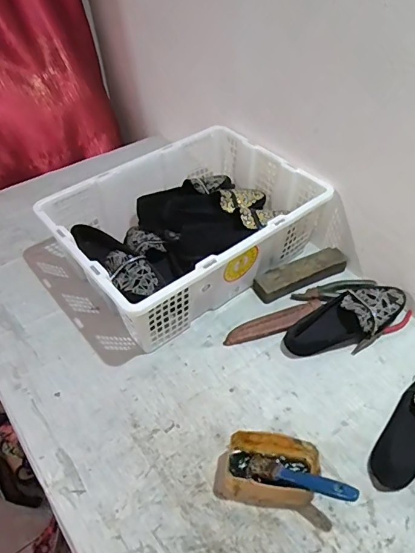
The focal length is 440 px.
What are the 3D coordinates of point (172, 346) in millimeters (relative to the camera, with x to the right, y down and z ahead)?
(-63, 129, 810)

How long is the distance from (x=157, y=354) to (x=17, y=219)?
1.694 ft

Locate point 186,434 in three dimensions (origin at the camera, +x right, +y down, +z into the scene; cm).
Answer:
(-3.4, 24.7, 69.5)

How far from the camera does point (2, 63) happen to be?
1.30 m

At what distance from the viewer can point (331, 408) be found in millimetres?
726

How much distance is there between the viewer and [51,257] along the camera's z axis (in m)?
0.99

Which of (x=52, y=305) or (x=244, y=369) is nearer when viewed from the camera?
(x=244, y=369)

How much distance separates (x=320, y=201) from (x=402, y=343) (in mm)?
301

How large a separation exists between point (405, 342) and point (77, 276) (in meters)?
0.68

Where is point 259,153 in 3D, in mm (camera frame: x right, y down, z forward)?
(116, -272, 986)

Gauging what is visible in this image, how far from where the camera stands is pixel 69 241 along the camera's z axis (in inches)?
30.72

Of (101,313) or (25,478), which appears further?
(25,478)

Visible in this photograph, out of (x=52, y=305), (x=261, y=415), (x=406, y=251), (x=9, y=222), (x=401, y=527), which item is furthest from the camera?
(x=9, y=222)

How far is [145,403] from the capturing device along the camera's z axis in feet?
2.40

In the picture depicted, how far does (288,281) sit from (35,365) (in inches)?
19.71

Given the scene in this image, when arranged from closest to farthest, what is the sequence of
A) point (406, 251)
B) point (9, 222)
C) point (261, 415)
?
point (261, 415) < point (406, 251) < point (9, 222)

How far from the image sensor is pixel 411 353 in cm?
79.0

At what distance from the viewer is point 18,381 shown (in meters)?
0.76

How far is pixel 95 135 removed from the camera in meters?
1.38

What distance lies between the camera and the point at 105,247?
3.105 ft

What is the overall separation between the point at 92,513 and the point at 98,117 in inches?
44.25

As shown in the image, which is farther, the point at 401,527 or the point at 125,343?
the point at 125,343

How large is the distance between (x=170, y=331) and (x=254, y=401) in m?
0.19
